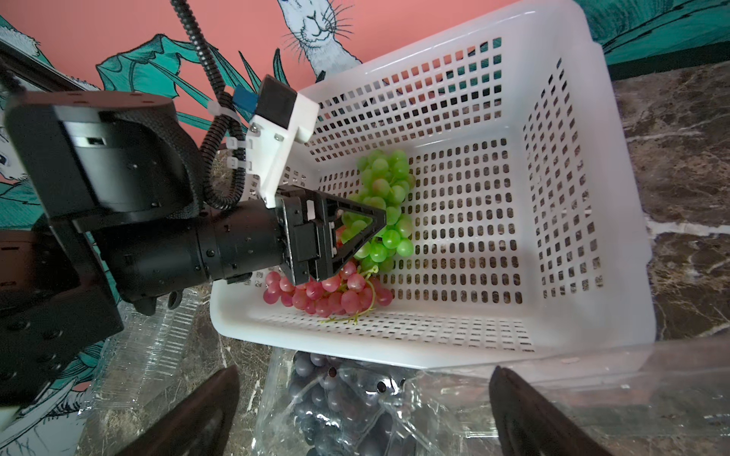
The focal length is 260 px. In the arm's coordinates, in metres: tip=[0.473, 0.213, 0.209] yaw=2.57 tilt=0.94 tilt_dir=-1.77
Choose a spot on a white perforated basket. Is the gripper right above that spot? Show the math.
White perforated basket: at (434, 339)
Going straight down, the gripper lands at: (422, 366)
Offset right in the picture ~ 0.006 m
Offset up in the picture ~ 0.017 m
Picture right, in the arm's axes = (cos(yaw), sin(yaw)) = (cos(2.57), sin(2.57)) = (-0.841, 0.541)
Picture up, in the arm's axes = (-sin(yaw), cos(yaw)) = (-0.541, -0.841)
Move = offset right * picture right + offset up * picture up = 0.006 * (-0.841, 0.541) + 0.017 * (-0.541, -0.841) = (-0.014, -0.011) m
Goal = tip + move = (0.473, 0.213) + (-0.014, -0.011) = (0.459, 0.202) m
Distance to move = sqrt((-0.014)**2 + (-0.011)**2) = 0.018 m
Lined up (within 0.02 m)? 0.018 < 0.02, so yes
